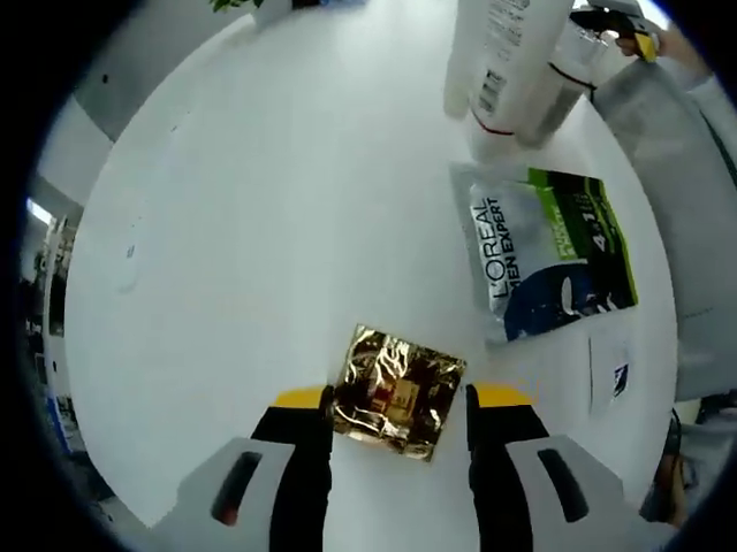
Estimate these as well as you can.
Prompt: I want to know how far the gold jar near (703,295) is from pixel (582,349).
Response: not in frame

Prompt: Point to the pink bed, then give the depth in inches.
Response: no pink bed in view

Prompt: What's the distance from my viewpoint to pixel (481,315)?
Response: 5.1 in

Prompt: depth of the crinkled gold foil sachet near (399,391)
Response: 4.8 in

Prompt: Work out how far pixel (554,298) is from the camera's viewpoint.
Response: 5.0 in

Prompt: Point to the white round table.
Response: (253,230)

